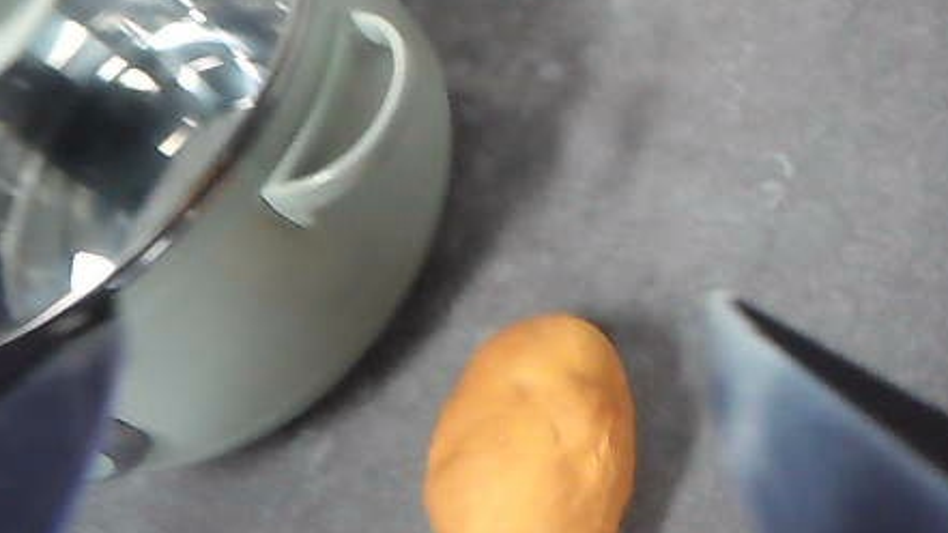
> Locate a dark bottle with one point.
can't see any dark bottle
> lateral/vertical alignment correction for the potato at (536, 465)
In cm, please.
right 3.8 centimeters, down 12.9 centimeters
